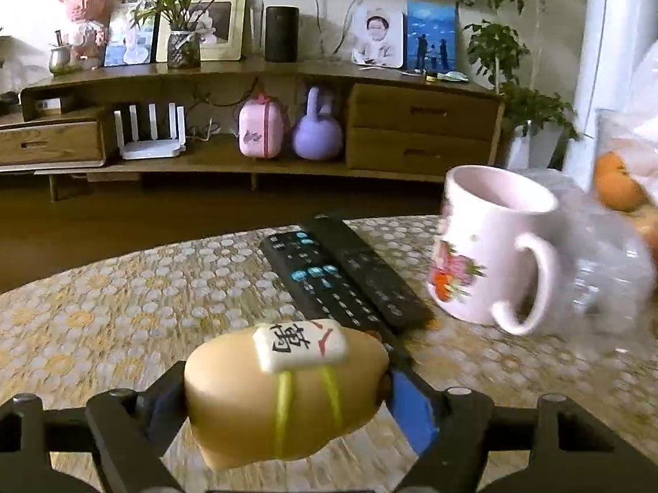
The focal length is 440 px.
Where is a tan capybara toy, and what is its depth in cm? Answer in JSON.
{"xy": [270, 391], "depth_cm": 11.7}
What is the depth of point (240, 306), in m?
0.31
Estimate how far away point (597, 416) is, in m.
0.22
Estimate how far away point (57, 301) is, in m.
0.30
